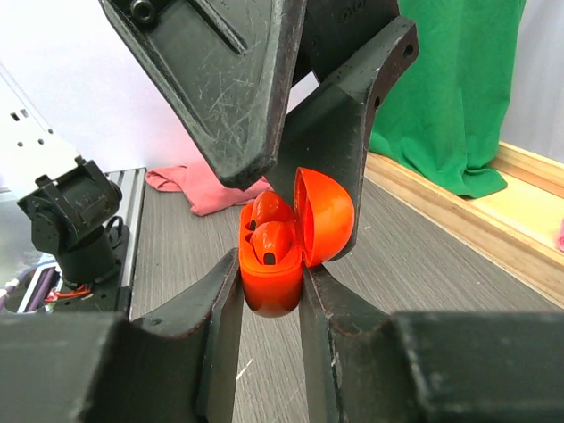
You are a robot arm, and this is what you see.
[INFO] Euclidean pixel (346, 73)–pixel (272, 410) (cm): 28.0
[INFO] pixel (272, 410) distance from viewpoint (cm): 30.4
[INFO] pixel (279, 370) depth beyond pixel (197, 53) (cm): 24.0
[INFO] farther item, pixel (106, 242) vs pixel (419, 66): pixel (419, 66)
[INFO] camera-to-pixel (346, 73) distance (cm): 16.3
[INFO] estimated depth of pixel (68, 226) (cm): 35.3
